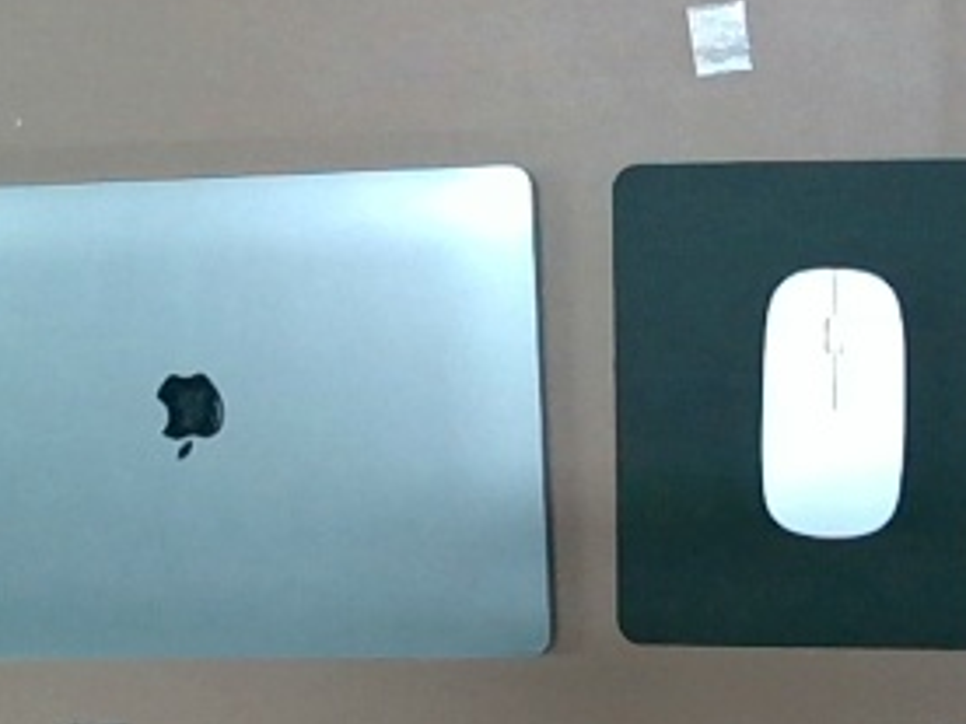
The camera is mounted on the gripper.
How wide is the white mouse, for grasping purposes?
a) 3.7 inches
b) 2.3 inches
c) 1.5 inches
b)
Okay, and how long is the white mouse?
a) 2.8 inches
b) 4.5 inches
b)
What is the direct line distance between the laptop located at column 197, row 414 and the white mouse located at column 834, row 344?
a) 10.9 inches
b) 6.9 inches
a)
